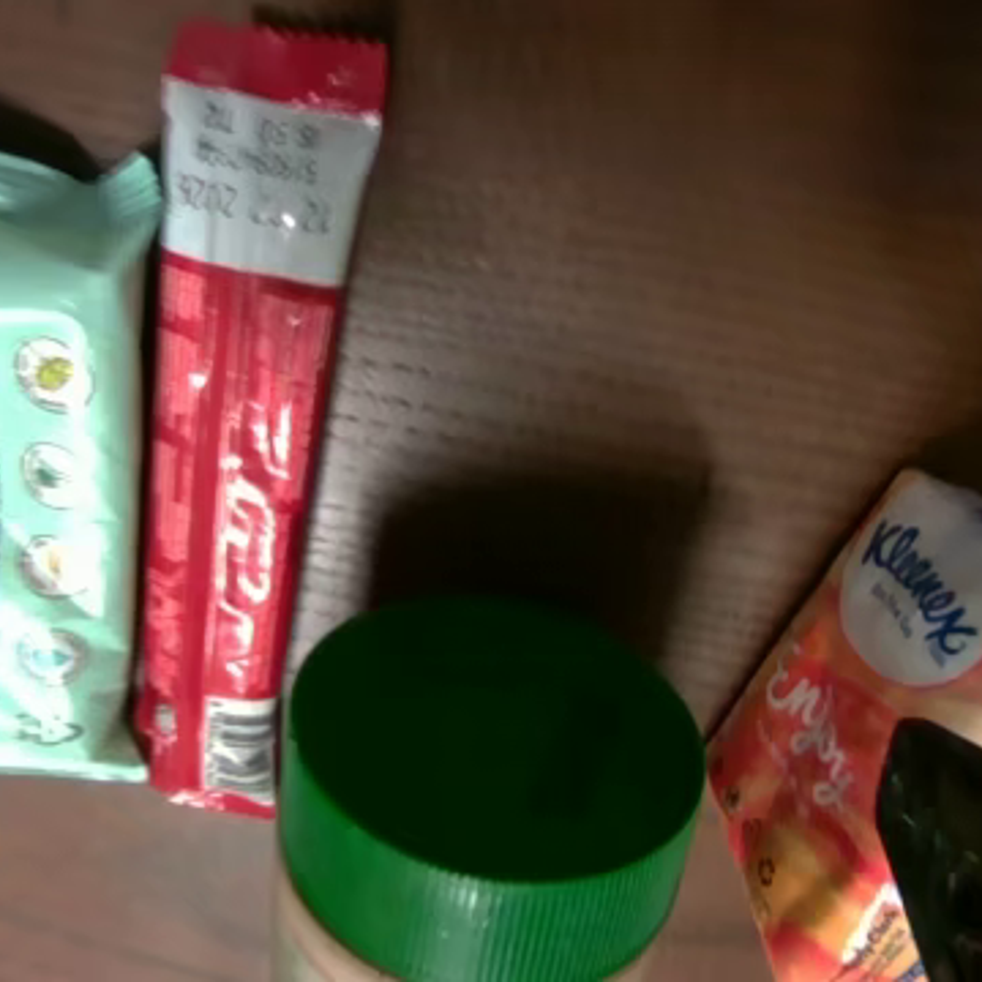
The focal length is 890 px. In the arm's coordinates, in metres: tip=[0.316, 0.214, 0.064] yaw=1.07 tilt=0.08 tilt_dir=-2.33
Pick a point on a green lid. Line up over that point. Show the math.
Green lid: pixel (492, 740)
Spot straight below the gripper: (446, 514)
Gap right in the picture ≈ 0.010 m
Gap up in the picture ≈ -0.018 m
Picture right, in the arm's axes = (cos(yaw), sin(yaw)) = (cos(1.07), sin(1.07)) = (0.480, 0.877)
Picture up, in the arm's axes = (-sin(yaw), cos(yaw)) = (-0.877, 0.480)
Move = gap right · picture right + gap up · picture up = 0.010 · (0.480, 0.877) + (-0.018) · (-0.877, 0.480) = (0.021, 0.000) m
Target = tip + move = (0.316, 0.214) + (0.021, 0.000) = (0.337, 0.214) m
Distance to move = √(0.021² + 0.000²) = 0.021 m
Lined up to begin with (within 0.02 m)? 0.021 ≥ 0.02, so no
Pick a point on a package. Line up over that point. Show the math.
Package: pixel (274, 94)
Spot straight below the gripper: (446, 514)
Gap right in the picture ≈ -0.025 m
Gap up in the picture ≈ 0.072 m
Picture right, in the arm's axes = (cos(yaw), sin(yaw)) = (cos(1.07), sin(1.07)) = (0.480, 0.877)
Picture up, in the arm's axes = (-sin(yaw), cos(yaw)) = (-0.877, 0.480)
Move = gap right · picture right + gap up · picture up = -0.025 · (0.480, 0.877) + 0.072 · (-0.877, 0.480) = (-0.075, 0.013) m
Target = tip + move = (0.316, 0.214) + (-0.075, 0.013) = (0.241, 0.227) m
Distance to move = √((-0.075)² + 0.013²) = 0.076 m
Lined up to begin with (within 0.02 m)? 0.076 ≥ 0.02, so no
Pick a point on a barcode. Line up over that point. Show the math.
Barcode: pixel (238, 718)
Spot straight below the gripper: (446, 514)
Gap right in the picture ≈ -0.039 m
Gap up in the picture ≈ -0.041 m
Picture right, in the arm's axes = (cos(yaw), sin(yaw)) = (cos(1.07), sin(1.07)) = (0.480, 0.877)
Picture up, in the arm's axes = (-sin(yaw), cos(yaw)) = (-0.877, 0.480)
Move = gap right · picture right + gap up · picture up = -0.039 · (0.480, 0.877) + (-0.041) · (-0.877, 0.480) = (0.017, -0.054) m
Target = tip + move = (0.316, 0.214) + (0.017, -0.054) = (0.333, 0.160) m
Distance to move = √(0.017² + (-0.054)²) = 0.057 m
Lined up to begin with (within 0.02 m)? 0.057 ≥ 0.02, so no
